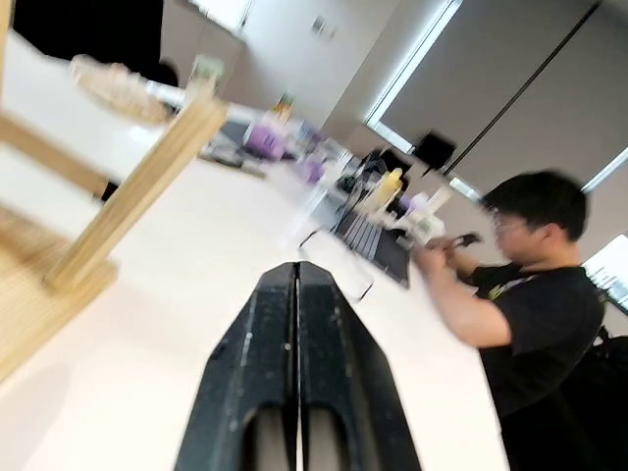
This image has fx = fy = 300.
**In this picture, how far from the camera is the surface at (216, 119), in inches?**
About 6in from the camera.

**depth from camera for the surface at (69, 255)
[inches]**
8in, roughly.

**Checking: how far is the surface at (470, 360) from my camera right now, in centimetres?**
It's 67cm away.

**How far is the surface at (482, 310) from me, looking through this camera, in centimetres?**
Its depth is about 71cm.

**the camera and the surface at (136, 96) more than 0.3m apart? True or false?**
True

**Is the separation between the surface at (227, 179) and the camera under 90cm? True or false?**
True

